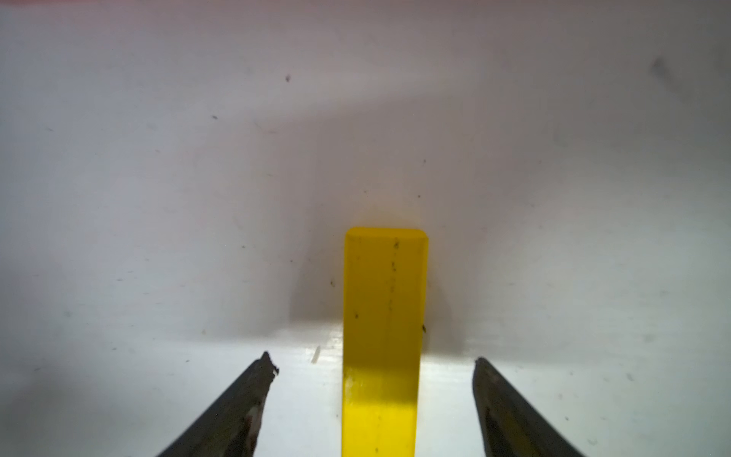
gripper-frame offset to the yellow block near (384, 253)? No need to be exact.

0.01 metres to the right, then 0.04 metres up, then 0.01 metres forward

